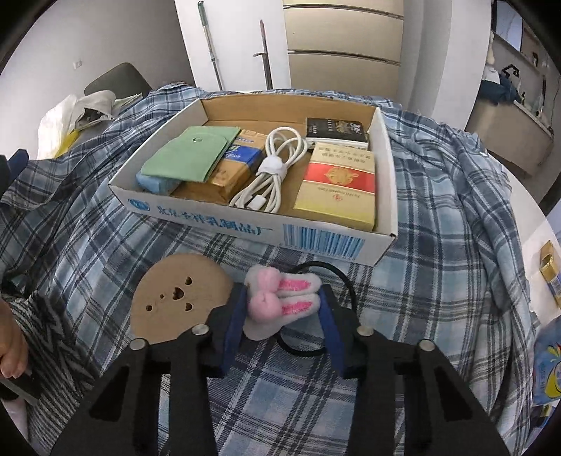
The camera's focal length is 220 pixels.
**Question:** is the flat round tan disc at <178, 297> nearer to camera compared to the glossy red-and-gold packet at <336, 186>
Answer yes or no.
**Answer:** Yes.

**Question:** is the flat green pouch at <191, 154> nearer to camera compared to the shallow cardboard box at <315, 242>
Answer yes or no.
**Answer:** No.

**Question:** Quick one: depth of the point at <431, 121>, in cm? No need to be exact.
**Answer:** 21

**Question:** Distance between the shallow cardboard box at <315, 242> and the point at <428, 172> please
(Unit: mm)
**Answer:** 169

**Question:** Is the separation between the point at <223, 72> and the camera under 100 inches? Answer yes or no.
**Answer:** Yes.

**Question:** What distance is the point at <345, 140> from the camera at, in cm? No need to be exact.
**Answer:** 19

